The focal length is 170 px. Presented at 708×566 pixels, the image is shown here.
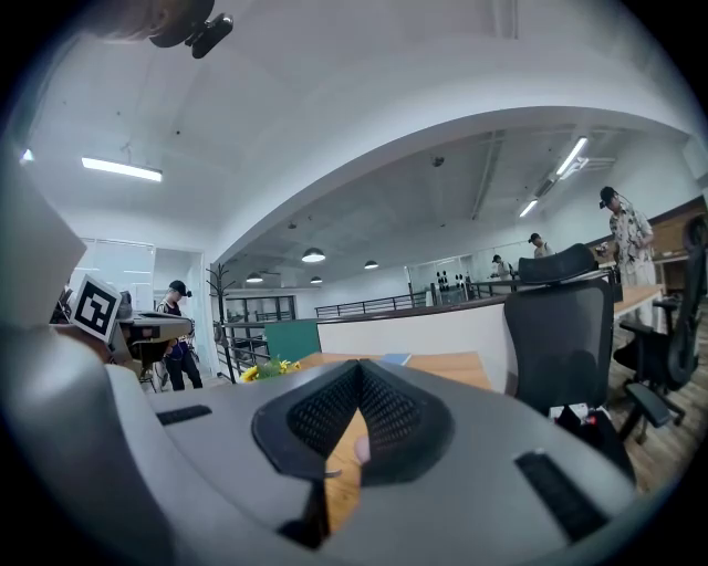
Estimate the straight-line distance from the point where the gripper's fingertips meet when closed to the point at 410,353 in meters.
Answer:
0.846

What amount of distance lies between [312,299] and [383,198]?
3490mm

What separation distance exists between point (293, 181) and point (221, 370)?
3.348 meters

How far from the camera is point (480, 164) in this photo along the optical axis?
256.5cm

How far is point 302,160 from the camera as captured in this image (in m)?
1.427

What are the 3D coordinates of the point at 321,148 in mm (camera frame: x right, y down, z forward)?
(-340, -1223, 1308)

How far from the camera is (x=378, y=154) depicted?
1.067m

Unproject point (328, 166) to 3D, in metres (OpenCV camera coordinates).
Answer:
(-0.250, -0.952, 1.237)

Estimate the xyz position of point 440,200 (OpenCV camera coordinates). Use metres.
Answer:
(2.144, -2.033, 3.817)

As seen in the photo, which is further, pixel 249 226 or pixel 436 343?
pixel 249 226

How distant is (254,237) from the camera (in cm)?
202.1

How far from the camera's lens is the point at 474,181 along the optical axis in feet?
10.244

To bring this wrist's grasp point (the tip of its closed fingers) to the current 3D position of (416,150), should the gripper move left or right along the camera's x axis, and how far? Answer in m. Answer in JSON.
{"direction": "right", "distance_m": 0.450}

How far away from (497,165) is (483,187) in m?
0.837

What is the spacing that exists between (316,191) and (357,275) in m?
3.814

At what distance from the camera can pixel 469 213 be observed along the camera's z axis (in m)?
4.240

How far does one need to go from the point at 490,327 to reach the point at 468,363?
20.9 cm

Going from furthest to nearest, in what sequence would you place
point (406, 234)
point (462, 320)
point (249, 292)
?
point (406, 234) → point (249, 292) → point (462, 320)

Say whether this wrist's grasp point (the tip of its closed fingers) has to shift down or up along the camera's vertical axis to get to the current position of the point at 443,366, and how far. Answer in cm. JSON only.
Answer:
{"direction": "down", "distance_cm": 32.1}

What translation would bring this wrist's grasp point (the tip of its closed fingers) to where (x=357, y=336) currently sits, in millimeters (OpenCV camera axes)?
(8, 295, 872)

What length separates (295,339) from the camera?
1.235 metres

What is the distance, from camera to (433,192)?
11.626 feet

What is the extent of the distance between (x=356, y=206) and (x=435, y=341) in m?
3.669

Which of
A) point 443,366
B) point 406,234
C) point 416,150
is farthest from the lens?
point 406,234

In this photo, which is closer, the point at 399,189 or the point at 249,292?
the point at 399,189

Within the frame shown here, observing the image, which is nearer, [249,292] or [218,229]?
[218,229]

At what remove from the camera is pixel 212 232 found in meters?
2.633
